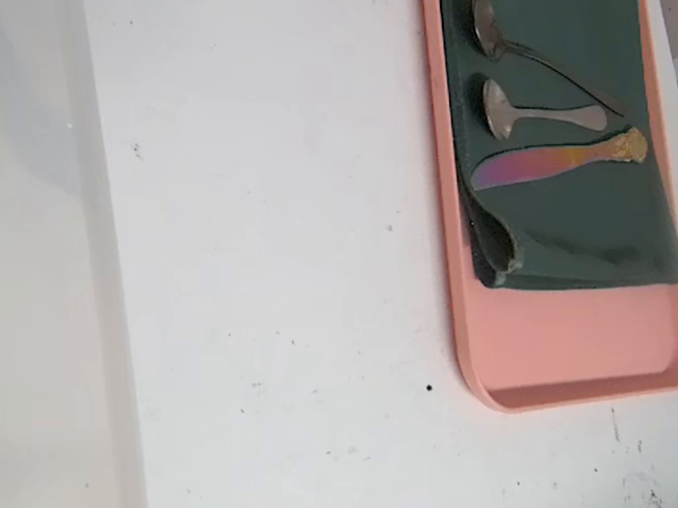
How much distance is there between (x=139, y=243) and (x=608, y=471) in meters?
0.36

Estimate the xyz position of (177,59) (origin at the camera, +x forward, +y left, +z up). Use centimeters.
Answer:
(30.2, 7.2, 7.9)

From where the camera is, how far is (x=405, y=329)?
1.223ft

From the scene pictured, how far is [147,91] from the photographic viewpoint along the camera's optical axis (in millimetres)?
289

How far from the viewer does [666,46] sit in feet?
2.16

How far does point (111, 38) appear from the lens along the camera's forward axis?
281 mm

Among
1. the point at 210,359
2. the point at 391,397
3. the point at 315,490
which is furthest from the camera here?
the point at 391,397

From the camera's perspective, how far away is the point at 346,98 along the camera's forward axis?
1.219ft

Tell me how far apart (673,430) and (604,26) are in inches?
11.28

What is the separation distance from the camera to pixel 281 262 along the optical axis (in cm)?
32.4

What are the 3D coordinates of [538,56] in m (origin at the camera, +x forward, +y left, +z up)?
(0.484, -0.126, 0.121)

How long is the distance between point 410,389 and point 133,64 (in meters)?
0.20

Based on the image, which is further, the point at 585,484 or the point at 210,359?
the point at 585,484

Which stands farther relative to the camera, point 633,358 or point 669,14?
point 669,14

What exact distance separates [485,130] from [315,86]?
0.13 m

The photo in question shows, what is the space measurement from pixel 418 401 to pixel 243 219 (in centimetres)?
13.4

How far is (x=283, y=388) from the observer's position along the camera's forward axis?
0.31 m

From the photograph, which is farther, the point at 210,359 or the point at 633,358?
the point at 633,358

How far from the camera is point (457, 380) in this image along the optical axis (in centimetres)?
39.6

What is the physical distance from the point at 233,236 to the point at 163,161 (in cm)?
4.4

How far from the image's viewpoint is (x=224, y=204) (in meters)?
0.31

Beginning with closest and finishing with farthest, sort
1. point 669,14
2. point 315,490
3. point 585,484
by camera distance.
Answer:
1. point 315,490
2. point 585,484
3. point 669,14

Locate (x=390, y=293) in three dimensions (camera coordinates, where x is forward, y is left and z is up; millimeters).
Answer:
(369, -24, -19)
